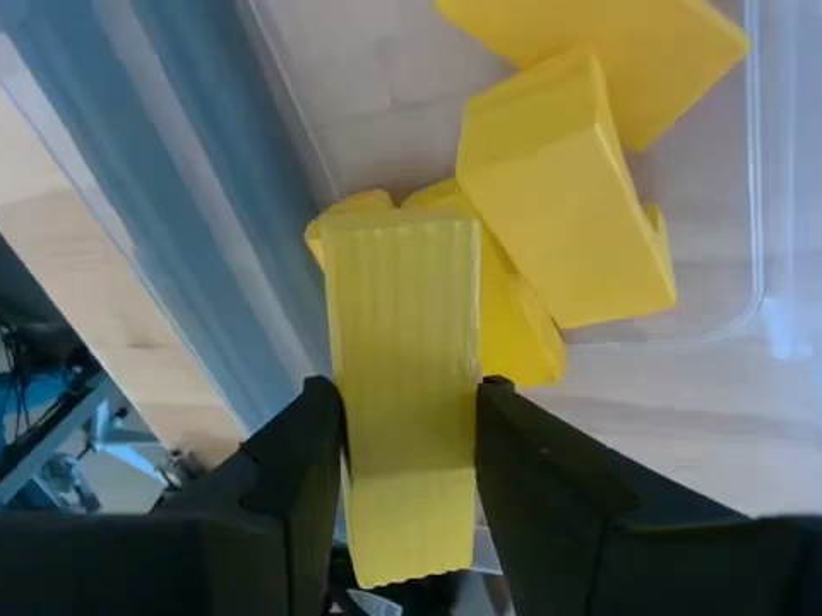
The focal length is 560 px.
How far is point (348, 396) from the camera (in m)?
0.099
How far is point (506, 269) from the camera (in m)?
0.133
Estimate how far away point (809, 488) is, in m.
0.188
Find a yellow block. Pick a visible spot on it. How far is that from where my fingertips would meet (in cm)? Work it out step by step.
Where the fingertips would meet: at (402, 410), depth ≈ 11.0 cm
Yellow block: at (542, 168), depth ≈ 10.6 cm
Ahead = object depth - fingertip depth = 10.6 - 11.0 = -0.4 cm
Right of the fingertips ≈ 2.7 cm
Down from the fingertips ≈ -4.7 cm
Straight-line distance = √(ahead² + right² + down²) = √((-0.4)² + 2.7² + (-4.7)²) = 5.4 cm
